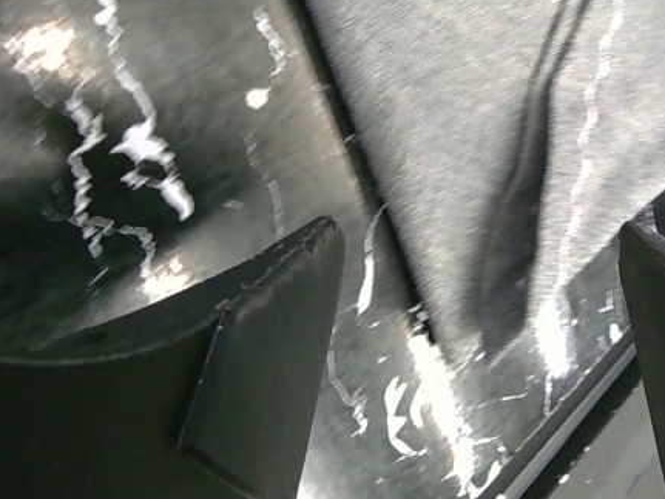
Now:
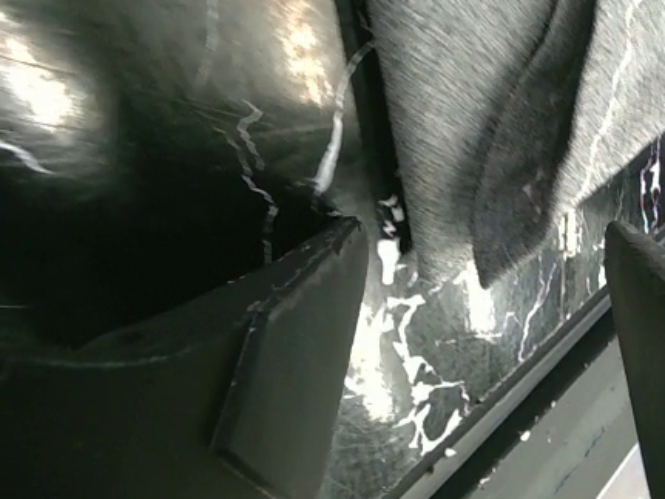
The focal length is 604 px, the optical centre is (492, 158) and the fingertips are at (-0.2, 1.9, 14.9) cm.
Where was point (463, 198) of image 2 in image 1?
[469, 299]
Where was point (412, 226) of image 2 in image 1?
[433, 324]
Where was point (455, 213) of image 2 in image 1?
[464, 311]
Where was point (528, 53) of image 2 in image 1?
[506, 181]
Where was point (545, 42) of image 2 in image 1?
[518, 171]
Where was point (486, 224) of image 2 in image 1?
[489, 315]
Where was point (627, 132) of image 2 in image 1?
[595, 227]
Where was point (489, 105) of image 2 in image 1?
[480, 226]
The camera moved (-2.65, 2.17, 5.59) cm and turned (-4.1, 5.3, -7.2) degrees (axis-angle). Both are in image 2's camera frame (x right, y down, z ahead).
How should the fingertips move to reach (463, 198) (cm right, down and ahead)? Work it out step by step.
In image 1: (469, 299)
Lens distortion: small
With the camera's turn undone = (469, 299) rotated by (4.1, -5.3, 7.2) degrees = (399, 248)
Disparity in x = 399 - 463 = -64 px
Pixels from centre = 399 - 492 = -93 px
Depth = (focal length * move right - pixels from centre * move ahead) / disparity = (604 * (-2.65) - (-93) * 5.59) / (-64) = (-1600.6 - (-519.87)) / (-64) = -1080.73 / (-64) = 16.9 cm
Right of the camera = (x - centre x) * depth / focal length = (463 - 492) * 16.9 / 604 = -0.8 cm
Down from the camera = (y - centre y) * depth / focal length = (198 - 158) * 16.9 / 604 = 1.1 cm
From the fingertips = (right, down, depth) - fingertips = (-0.8, 1.1, 16.9) - (-0.2, 1.9, 14.9) = (-0.6, -0.8, 2.0) cm
Between the fingers? no
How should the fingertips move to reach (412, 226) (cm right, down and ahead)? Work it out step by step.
In image 1: (433, 324)
Lens distortion: small
With the camera's turn undone = (433, 324) rotated by (4.1, -5.3, 7.2) degrees = (360, 268)
Disparity in x = 360 - 412 = -52 px
Pixels from centre = 360 - 492 = -132 px
Depth = (focal length * move right - pixels from centre * move ahead) / disparity = (604 * (-2.65) - (-132) * 5.59) / (-52) = (-1600.6 - (-737.88)) / (-52) = -862.72 / (-52) = 16.6 cm
Right of the camera = (x - centre x) * depth / focal length = (412 - 492) * 16.6 / 604 = -2.2 cm
Down from the camera = (y - centre y) * depth / focal length = (226 - 158) * 16.6 / 604 = 1.9 cm
From the fingertips = (right, down, depth) - fingertips = (-2.2, 1.9, 16.6) - (-0.2, 1.9, 14.9) = (-2.0, 0.0, 1.7) cm
Between the fingers? maybe
